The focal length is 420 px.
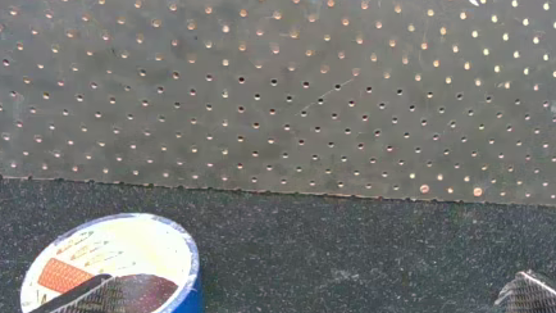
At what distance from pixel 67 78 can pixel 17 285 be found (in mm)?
156

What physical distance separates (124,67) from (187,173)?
102 millimetres

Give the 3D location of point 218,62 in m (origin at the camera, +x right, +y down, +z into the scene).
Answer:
(-0.045, -0.072, 0.326)

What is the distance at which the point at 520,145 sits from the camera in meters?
0.34

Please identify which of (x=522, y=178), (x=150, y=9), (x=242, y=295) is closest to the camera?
(x=242, y=295)

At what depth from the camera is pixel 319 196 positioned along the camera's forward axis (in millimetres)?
376

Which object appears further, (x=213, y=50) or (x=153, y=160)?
(x=153, y=160)

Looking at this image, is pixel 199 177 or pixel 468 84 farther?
pixel 199 177

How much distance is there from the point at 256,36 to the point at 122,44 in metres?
0.10

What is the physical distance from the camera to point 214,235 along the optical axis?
33.2cm

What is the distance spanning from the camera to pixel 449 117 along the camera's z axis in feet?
1.08

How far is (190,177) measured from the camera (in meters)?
0.38

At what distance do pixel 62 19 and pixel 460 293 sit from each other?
35.2cm

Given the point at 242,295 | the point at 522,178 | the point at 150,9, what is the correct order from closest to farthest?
the point at 242,295
the point at 150,9
the point at 522,178

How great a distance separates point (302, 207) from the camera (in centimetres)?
36.3

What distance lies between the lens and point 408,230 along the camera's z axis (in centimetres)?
34.0

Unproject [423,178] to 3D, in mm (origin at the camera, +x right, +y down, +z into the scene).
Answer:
(128, 20, 359)

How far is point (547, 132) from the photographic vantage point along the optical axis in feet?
1.07

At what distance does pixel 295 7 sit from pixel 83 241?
0.674 ft

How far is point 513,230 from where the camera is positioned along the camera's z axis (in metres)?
0.34

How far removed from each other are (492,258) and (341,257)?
120 mm

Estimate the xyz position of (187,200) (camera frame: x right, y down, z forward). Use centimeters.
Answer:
(-7.6, 3.8, 36.7)

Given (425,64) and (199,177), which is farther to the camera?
(199,177)
